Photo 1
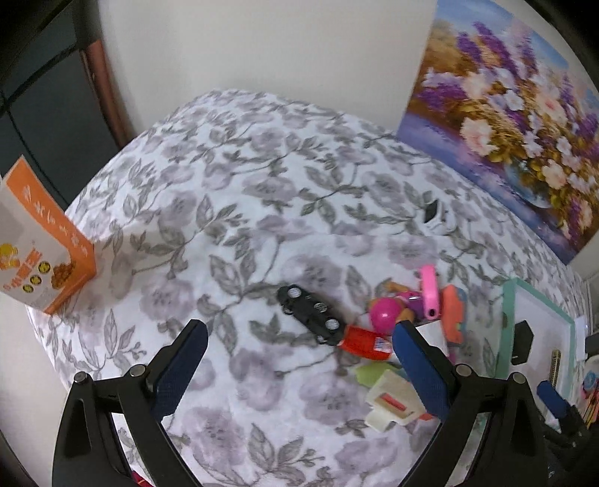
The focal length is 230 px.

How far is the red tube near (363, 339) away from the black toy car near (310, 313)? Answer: Straight line: 5.6 cm.
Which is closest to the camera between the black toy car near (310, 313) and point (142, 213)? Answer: The black toy car near (310, 313) is closest.
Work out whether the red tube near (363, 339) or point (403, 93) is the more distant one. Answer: Point (403, 93).
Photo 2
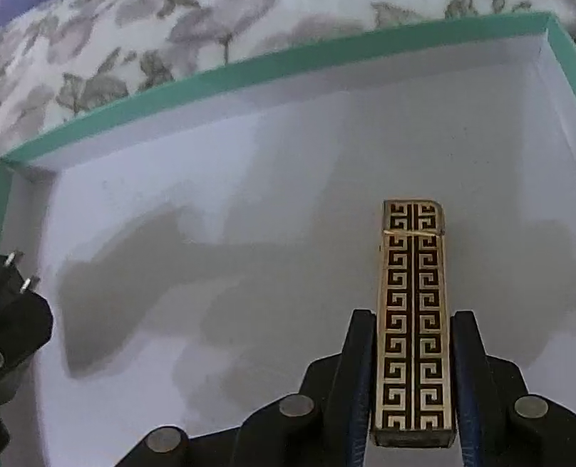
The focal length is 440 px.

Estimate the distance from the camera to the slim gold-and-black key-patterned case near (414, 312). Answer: I'd say 10.8 cm.
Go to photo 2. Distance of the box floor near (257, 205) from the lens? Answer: Maybe 17.8 cm.
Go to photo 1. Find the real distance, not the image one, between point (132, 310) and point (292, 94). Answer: Roughly 52.8 cm in a straight line.
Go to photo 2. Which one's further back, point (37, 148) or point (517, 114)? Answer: It's point (37, 148).
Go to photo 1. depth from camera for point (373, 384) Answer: Estimated at 18.7 cm.
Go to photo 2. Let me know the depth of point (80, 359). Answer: Estimated at 18.3 cm.
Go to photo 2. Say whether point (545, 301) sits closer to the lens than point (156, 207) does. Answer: Yes
